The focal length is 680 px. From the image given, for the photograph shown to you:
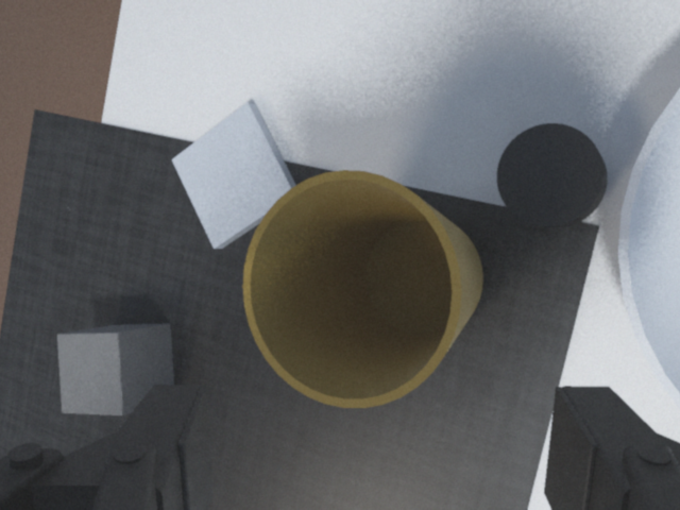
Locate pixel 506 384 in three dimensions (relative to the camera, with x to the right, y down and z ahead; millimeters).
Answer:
(70, 54, 286)

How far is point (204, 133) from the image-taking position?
0.348 m

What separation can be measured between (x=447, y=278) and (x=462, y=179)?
4.4 cm

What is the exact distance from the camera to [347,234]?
0.919 ft

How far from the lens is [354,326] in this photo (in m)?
0.283

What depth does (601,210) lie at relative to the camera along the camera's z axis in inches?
10.64

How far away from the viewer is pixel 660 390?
263 millimetres

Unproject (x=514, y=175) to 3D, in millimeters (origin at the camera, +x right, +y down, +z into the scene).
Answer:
(66, -30, 257)

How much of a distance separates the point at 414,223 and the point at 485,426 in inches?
3.62

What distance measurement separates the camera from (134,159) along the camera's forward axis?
365 mm

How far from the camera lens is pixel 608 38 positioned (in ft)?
0.880

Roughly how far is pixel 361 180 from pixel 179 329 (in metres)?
0.174

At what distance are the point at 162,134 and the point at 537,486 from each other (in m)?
0.250

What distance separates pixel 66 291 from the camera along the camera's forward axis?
1.272 feet
